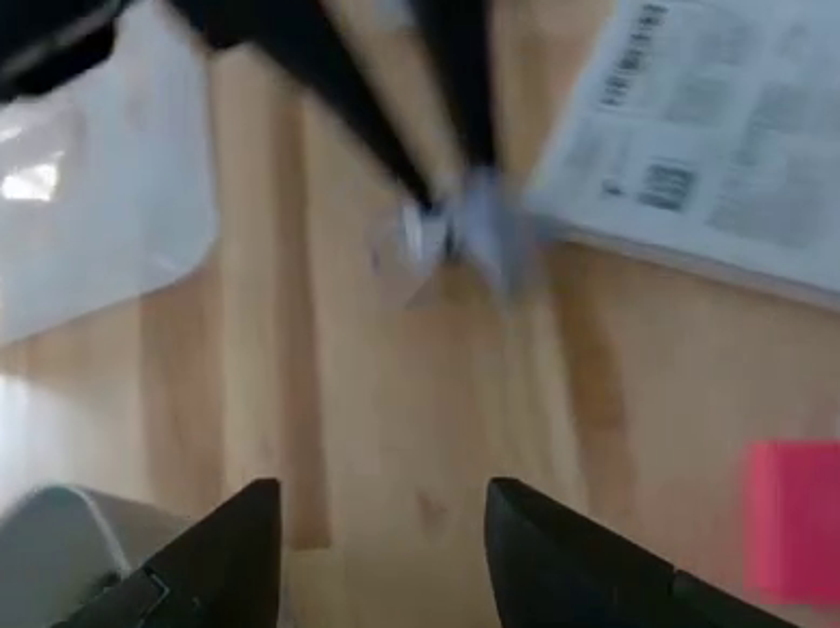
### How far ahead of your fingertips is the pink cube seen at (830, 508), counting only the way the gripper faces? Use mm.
46

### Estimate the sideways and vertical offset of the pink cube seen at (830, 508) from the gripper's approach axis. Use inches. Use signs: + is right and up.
(4.1, -1.0)

